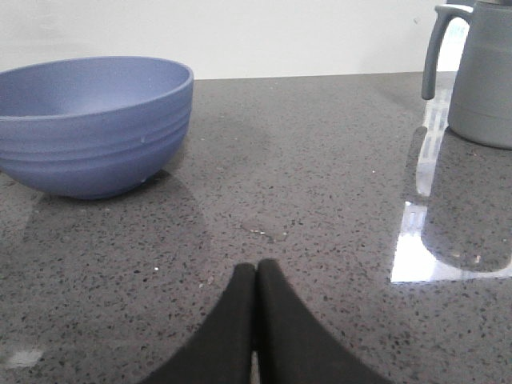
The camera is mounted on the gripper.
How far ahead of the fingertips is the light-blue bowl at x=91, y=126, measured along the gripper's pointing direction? ~11 cm.
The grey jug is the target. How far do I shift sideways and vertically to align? 19 cm right / 1 cm up.
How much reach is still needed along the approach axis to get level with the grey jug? ~24 cm.
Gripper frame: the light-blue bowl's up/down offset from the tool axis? 3 cm up.
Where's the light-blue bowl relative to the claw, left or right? Left.
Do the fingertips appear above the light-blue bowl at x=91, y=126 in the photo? No.
